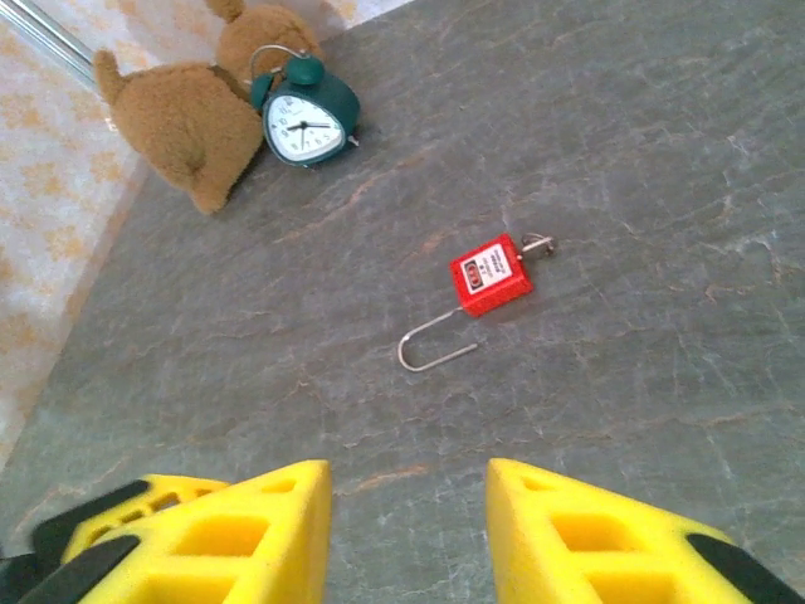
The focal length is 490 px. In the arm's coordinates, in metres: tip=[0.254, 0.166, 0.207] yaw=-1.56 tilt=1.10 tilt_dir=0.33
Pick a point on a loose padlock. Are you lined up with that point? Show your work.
Loose padlock: pixel (491, 279)
Spot straight below the gripper: (619, 552)
Offset right in the picture ≈ -0.041 m
Offset up in the picture ≈ 0.156 m
Picture right, in the arm's axes = (cos(yaw), sin(yaw)) = (cos(-1.56), sin(-1.56)) = (0.011, -1.000)
Picture up, in the arm's axes = (-sin(yaw), cos(yaw)) = (1.000, 0.011)
Move = offset right * picture right + offset up * picture up = -0.041 * (0.011, -1.000) + 0.156 * (1.000, 0.011) = (0.156, 0.043) m
New position = tip + move = (0.254, 0.166) + (0.156, 0.043) = (0.410, 0.209) m
Distance to move = sqrt(0.156^2 + 0.043^2) = 0.162 m
Lined up (within 0.02 m)? 0.162 >= 0.02, so no
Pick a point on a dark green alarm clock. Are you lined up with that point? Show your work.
Dark green alarm clock: pixel (306, 120)
Spot straight below the gripper: (619, 552)
Offset right in the picture ≈ -0.195 m
Offset up in the picture ≈ 0.371 m
Picture right, in the arm's axes = (cos(yaw), sin(yaw)) = (cos(-1.56), sin(-1.56)) = (0.011, -1.000)
Picture up, in the arm's axes = (-sin(yaw), cos(yaw)) = (1.000, 0.011)
Move = offset right * picture right + offset up * picture up = -0.195 * (0.011, -1.000) + 0.371 * (1.000, 0.011) = (0.369, 0.199) m
New position = tip + move = (0.254, 0.166) + (0.369, 0.199) = (0.623, 0.365) m
Distance to move = sqrt(0.369^2 + 0.199^2) = 0.419 m
Lined up (within 0.02 m)? 0.419 >= 0.02, so no
